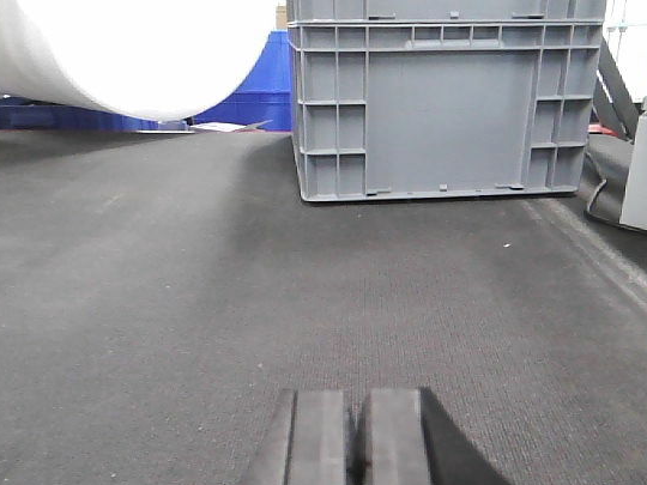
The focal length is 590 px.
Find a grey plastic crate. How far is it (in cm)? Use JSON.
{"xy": [412, 110], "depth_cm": 77.4}
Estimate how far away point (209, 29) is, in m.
1.222
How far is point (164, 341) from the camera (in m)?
0.464
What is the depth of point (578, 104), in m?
0.787
